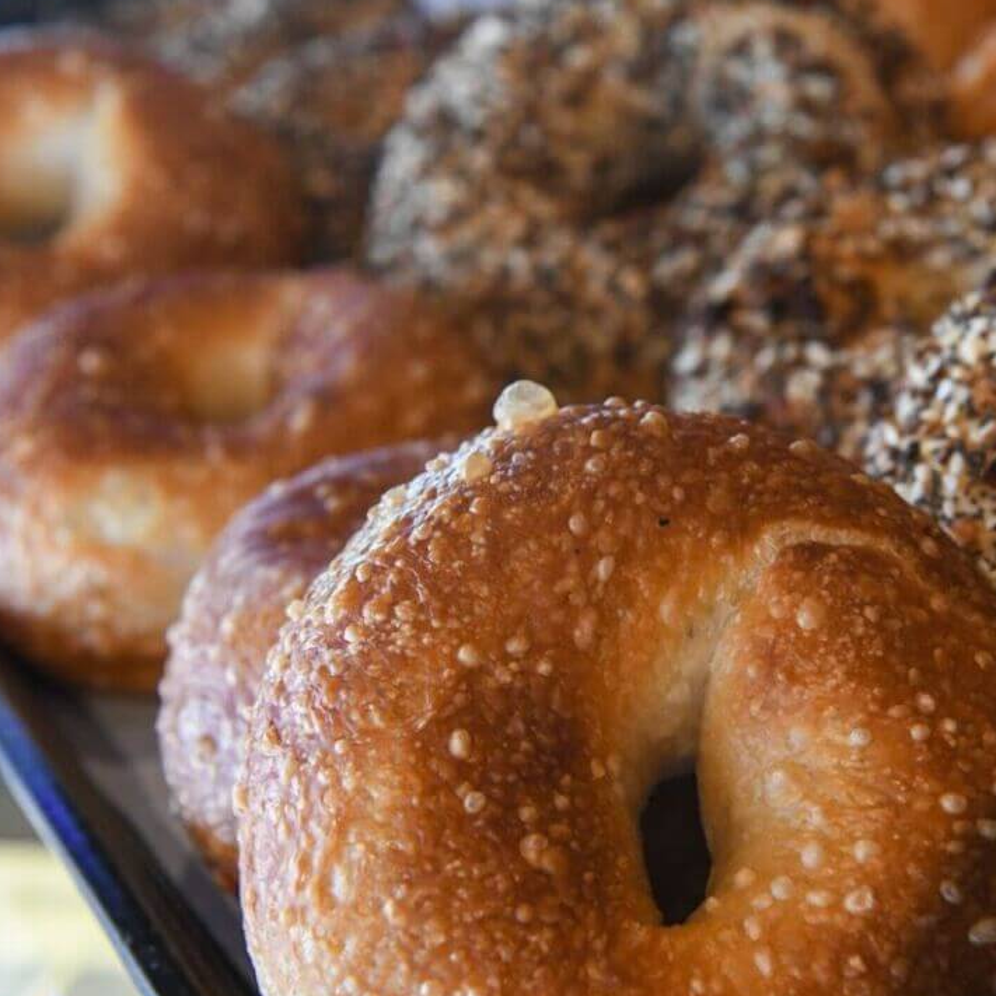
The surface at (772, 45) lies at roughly 0.46 m from the camera.
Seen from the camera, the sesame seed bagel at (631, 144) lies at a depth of 0.48 m.
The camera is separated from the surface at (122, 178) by 0.49 m.
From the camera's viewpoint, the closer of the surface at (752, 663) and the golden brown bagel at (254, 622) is the surface at (752, 663).
